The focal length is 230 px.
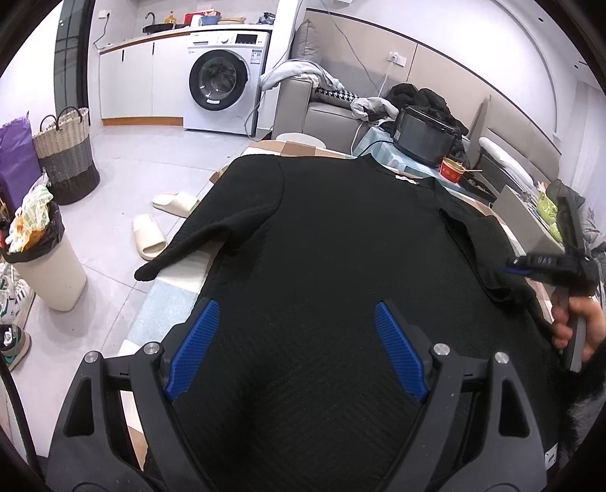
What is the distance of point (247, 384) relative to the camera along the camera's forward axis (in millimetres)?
151

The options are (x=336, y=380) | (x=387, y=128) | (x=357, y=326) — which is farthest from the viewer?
(x=387, y=128)

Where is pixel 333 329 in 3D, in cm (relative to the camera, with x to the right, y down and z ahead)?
(3.6, 8.3, 20.1)

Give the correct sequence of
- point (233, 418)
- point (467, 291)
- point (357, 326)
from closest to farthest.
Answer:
point (233, 418) → point (357, 326) → point (467, 291)

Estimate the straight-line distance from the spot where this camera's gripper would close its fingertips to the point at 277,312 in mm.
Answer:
82

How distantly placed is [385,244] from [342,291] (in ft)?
0.371

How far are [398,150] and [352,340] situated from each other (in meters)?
1.170

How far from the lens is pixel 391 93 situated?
171.3cm

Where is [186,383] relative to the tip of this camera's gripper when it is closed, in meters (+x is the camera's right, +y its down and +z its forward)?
(-0.040, 0.019, -0.063)

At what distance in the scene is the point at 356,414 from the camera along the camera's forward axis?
5.59 inches

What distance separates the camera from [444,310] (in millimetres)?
233

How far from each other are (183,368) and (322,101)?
1916 millimetres

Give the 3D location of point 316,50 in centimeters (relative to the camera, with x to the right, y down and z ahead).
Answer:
(17.7, -151.1, 140.9)

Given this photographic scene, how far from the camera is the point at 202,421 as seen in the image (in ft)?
0.391

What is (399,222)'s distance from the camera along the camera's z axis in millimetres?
348

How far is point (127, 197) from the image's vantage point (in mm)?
1085

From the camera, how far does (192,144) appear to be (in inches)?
65.60

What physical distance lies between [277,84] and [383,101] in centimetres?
78.2

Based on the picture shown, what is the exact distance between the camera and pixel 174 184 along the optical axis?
1234mm

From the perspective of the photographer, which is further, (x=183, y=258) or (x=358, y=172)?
(x=358, y=172)

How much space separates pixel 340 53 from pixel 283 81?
93.1 centimetres

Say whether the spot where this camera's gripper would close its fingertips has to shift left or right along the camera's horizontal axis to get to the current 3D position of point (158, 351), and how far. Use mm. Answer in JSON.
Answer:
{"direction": "left", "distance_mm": 49}

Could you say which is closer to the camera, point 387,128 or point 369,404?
point 369,404

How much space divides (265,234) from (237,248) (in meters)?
0.040

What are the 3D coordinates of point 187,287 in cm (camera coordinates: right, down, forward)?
(-11.0, 5.0, 21.9)

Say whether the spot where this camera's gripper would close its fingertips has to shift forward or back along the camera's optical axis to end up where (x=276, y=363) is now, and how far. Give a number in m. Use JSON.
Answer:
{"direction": "forward", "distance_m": 0.038}

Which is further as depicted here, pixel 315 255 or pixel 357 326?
pixel 315 255
